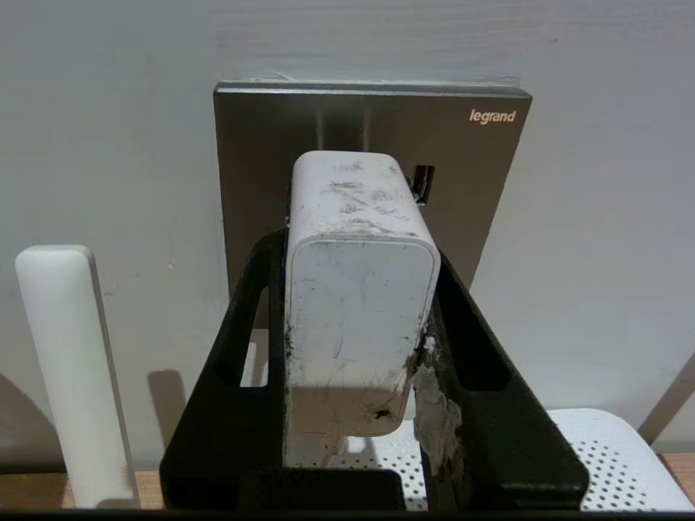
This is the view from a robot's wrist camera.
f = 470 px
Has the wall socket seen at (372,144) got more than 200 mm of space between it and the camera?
Nope
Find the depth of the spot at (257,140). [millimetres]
Around 127 mm.
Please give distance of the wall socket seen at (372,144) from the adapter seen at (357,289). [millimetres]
Roughly 55 mm in a straight line.
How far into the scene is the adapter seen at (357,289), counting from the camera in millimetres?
Depth: 93 mm.
